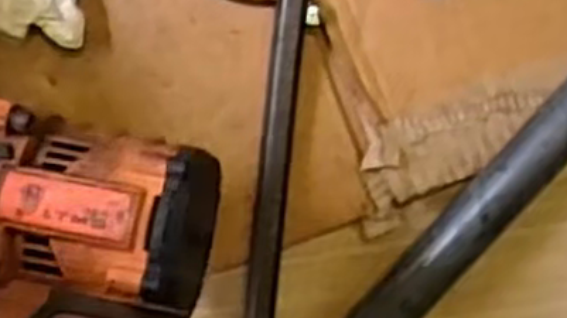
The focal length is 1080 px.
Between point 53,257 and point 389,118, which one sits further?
point 389,118

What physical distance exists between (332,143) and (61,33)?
0.131m

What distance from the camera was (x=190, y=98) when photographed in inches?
19.11

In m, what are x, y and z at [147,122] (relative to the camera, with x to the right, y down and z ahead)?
(-0.062, -0.017, 0.487)

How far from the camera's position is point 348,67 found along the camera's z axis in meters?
0.485

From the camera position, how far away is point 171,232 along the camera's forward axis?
357mm

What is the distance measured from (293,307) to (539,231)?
12.0cm

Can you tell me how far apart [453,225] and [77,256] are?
0.181 m

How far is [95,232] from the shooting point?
356mm

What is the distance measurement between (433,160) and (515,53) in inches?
2.37

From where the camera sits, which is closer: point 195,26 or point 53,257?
point 53,257

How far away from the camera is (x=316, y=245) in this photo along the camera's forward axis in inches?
19.71

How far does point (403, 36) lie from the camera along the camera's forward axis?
485 millimetres

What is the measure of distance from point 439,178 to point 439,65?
0.051 meters

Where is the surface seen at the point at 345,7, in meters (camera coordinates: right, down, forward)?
(0.028, -0.068, 0.483)

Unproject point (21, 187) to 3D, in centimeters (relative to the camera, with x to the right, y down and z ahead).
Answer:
(-8.8, 0.9, 35.8)

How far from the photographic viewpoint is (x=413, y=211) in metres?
0.504

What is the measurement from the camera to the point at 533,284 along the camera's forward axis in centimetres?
50.6

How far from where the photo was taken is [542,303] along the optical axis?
507mm

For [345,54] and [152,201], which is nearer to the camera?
[152,201]
